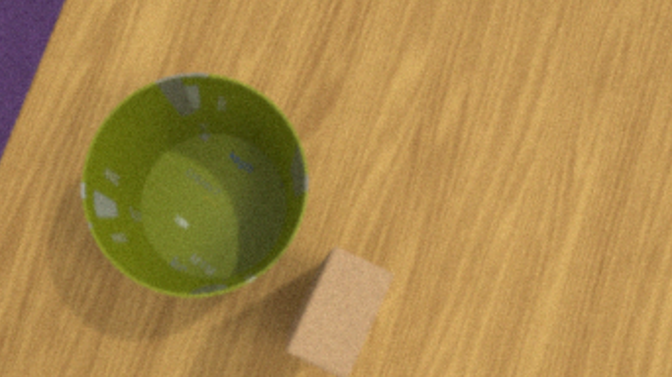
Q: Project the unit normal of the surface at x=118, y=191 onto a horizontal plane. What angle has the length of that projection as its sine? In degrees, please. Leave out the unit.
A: 83
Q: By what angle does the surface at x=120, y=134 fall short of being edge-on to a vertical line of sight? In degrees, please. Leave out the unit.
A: 6
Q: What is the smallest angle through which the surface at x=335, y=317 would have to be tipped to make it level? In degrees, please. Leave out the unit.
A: 0
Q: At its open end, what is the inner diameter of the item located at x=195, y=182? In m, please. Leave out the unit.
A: 0.098
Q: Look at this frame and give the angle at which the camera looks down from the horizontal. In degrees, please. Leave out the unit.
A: 81
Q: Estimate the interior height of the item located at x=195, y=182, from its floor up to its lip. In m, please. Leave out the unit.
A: 0.078
